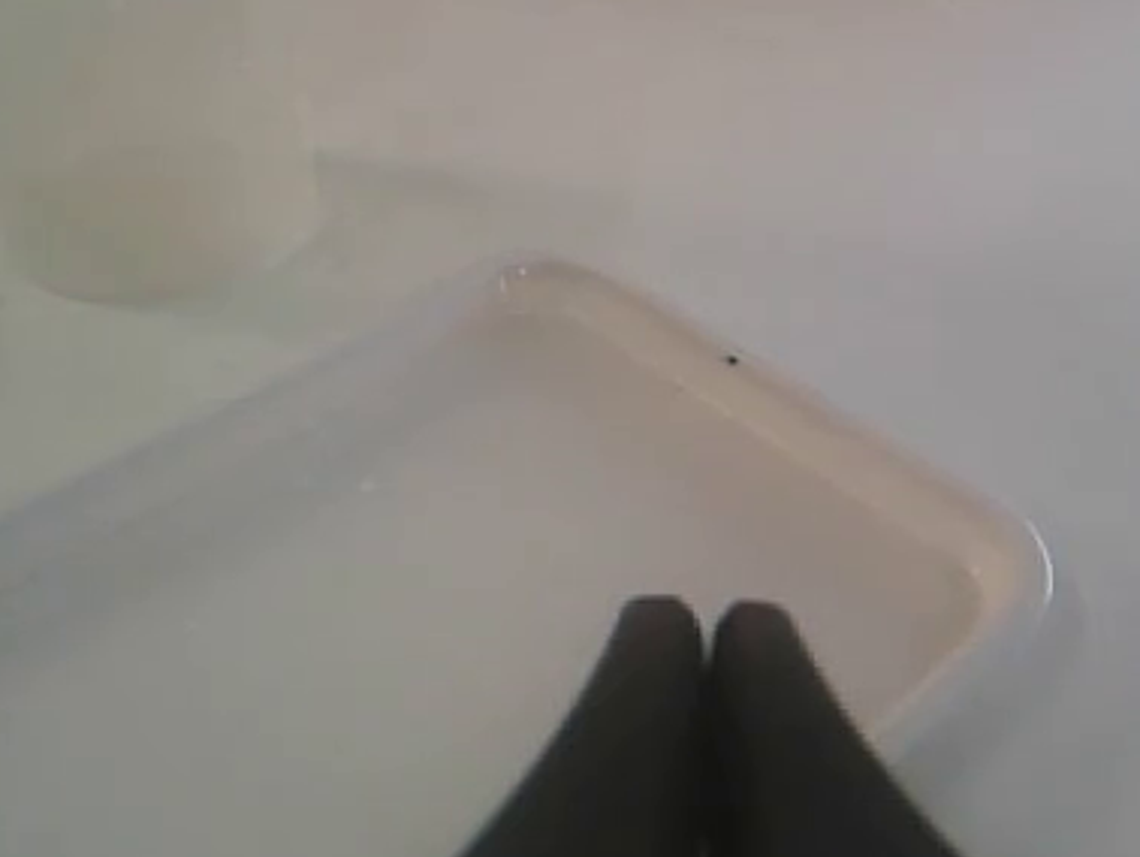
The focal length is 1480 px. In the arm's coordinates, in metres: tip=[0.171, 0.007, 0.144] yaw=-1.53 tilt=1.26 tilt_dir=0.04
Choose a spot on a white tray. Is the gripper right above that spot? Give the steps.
White tray: at (85, 783)
Spot straight below the gripper: below the image
Offset right in the image ≈ -0.103 m
Offset up in the image ≈ 0.088 m
Image right, in the arm's axes = (cos(yaw), sin(yaw)) = (cos(-1.53), sin(-1.53)) = (0.041, -0.999)
Image up, in the arm's axes = (-sin(yaw), cos(yaw)) = (0.999, 0.041)
Move = offset right × image right + offset up × image up = -0.103 × (0.041, -0.999) + 0.088 × (0.999, 0.041) = (0.084, 0.107) m
Goal = tip + move = (0.171, 0.007) + (0.084, 0.107) = (0.255, 0.114) m
Distance to move = √(0.084² + 0.107²) = 0.136 m
Lined up (within 0.02 m)? 0.136 ≥ 0.02, so no
